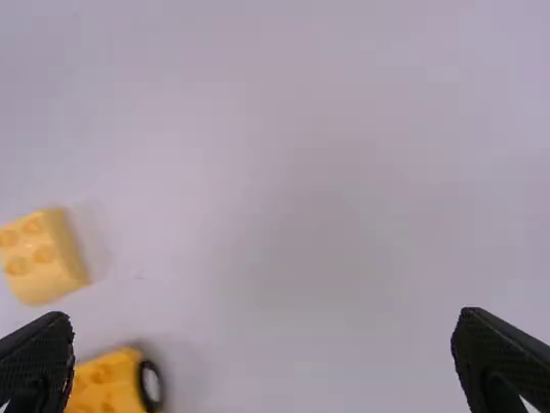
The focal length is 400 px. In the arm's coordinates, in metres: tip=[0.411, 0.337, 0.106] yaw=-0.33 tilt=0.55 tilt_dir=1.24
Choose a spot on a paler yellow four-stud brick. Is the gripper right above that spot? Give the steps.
Paler yellow four-stud brick: at (43, 268)
Where the gripper would land: (266, 270)
Offset right in the image ≈ -0.121 m
Offset up in the image ≈ 0.004 m
Image right, in the arm's axes = (cos(yaw), sin(yaw)) = (cos(-0.33), sin(-0.33)) = (0.946, -0.324)
Image up, in the arm's axes = (-sin(yaw), cos(yaw)) = (0.324, 0.946)
Move = offset right * image right + offset up * image up = -0.121 * (0.946, -0.324) + 0.004 * (0.324, 0.946) = (-0.113, 0.043) m
Target = tip + move = (0.411, 0.337) + (-0.113, 0.043) = (0.298, 0.380) m
Length of the move = sqrt((-0.113)^2 + 0.043^2) = 0.121 m
Lined up (within 0.02 m)? 0.121 >= 0.02, so no
